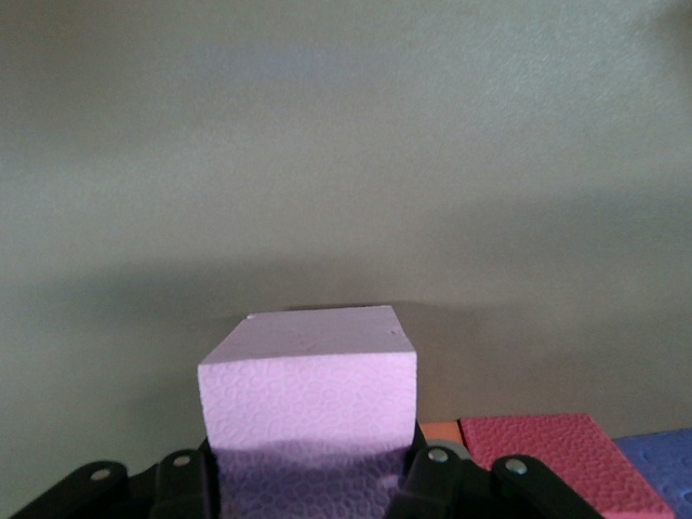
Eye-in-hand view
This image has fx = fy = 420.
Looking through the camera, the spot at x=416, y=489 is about 0.094 metres away.
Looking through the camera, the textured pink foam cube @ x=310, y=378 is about 0.113 metres away.
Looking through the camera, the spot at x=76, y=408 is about 0.221 metres away.
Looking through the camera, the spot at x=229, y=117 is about 0.182 metres away.
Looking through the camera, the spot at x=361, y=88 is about 0.174 metres away.
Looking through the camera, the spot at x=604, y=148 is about 0.170 metres away.
